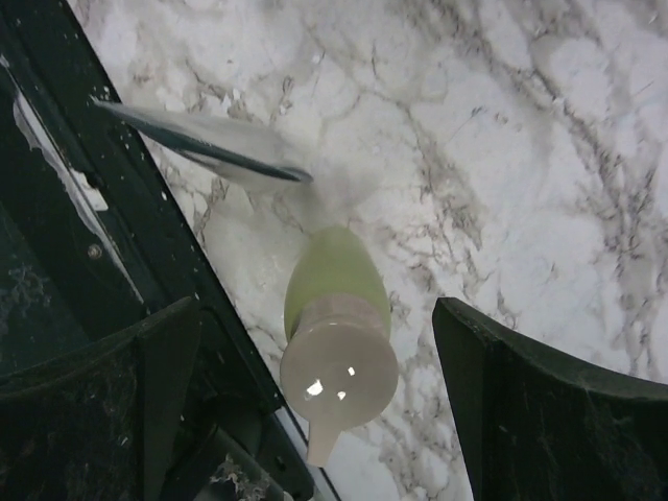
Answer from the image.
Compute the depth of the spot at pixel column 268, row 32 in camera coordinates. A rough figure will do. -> 0.31 metres.
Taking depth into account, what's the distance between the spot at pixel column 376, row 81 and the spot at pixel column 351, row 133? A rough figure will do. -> 0.04 metres.
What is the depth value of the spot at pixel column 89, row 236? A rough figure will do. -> 0.34 metres.
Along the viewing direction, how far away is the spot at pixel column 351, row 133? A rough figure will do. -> 0.33 metres.
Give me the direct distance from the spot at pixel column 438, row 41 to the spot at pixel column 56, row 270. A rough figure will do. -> 0.36 metres.
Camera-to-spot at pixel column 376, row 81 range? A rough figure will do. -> 0.32 metres.
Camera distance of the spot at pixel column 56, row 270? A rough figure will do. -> 0.34 metres.
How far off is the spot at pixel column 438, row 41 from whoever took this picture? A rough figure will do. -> 0.31 metres.
